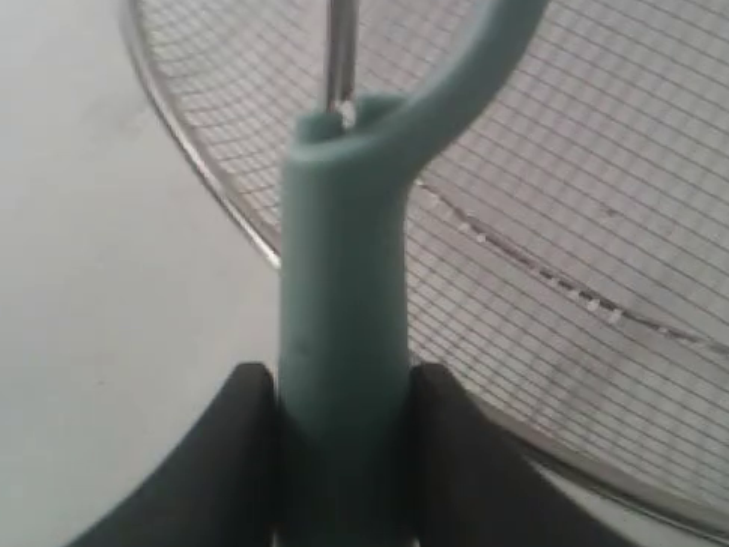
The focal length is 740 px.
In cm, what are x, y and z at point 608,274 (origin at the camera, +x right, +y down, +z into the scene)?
(7.5, 0.0, 23.3)

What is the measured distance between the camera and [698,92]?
232 mm

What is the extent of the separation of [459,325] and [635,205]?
2.59 inches

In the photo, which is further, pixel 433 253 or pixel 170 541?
pixel 433 253

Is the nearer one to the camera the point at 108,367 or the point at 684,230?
the point at 684,230

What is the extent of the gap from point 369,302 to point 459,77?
0.033 meters

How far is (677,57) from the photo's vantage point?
0.235m

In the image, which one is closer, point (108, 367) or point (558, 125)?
point (558, 125)

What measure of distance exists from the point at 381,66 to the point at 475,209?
0.061 meters

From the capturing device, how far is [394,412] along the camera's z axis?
105mm

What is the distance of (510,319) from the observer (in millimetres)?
238

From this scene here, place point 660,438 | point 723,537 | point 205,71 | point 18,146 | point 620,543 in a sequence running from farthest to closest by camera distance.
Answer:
1. point 18,146
2. point 205,71
3. point 660,438
4. point 723,537
5. point 620,543

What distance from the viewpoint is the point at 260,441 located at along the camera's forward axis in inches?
3.96

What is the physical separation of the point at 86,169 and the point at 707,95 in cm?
22.0

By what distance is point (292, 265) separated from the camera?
0.103m

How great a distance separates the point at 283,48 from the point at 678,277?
153mm

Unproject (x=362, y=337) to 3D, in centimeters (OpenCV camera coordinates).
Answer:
(0.0, 0.9, 10.2)

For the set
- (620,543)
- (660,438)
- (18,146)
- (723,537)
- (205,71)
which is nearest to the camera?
(620,543)

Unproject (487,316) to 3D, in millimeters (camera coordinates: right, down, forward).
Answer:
(39, 14, 240)

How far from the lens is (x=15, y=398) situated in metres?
0.278

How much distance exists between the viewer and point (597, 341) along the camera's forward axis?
23.2cm

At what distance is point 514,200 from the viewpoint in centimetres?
24.2
